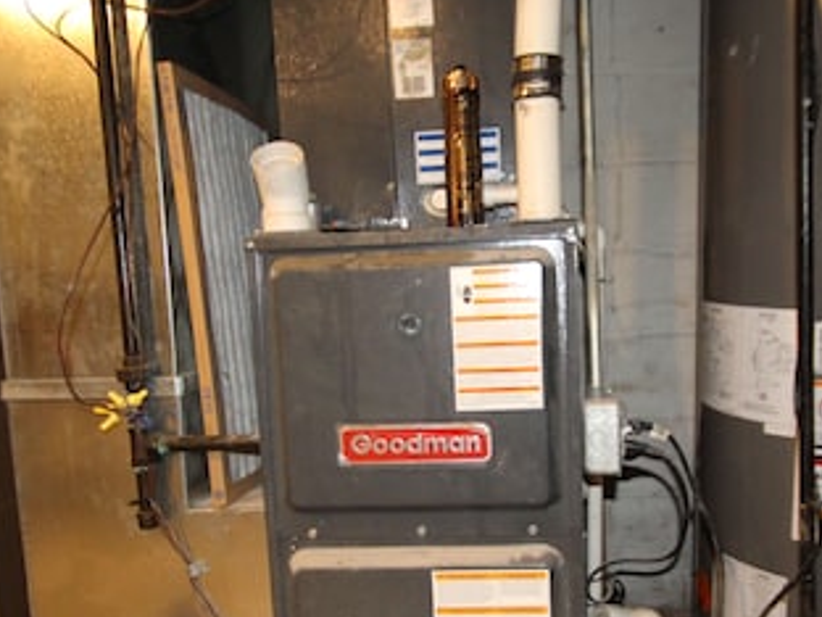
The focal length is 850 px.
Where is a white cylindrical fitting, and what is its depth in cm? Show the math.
Position in the image: (538, 159)
Endpoints: (536, 98), (538, 220)
Size in pixels = √((538 − 536)² + (220 − 98)²) = 122 px
Actual size ≈ 17.4 cm
Depth = focal length × actual size ÷ size in pixels = 850 × 17.4 ÷ 122 = 121.2 cm
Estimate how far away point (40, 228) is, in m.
1.419
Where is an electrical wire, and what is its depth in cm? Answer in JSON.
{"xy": [209, 597], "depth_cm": 148.5}
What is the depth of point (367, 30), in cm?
147.5
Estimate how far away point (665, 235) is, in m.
1.893
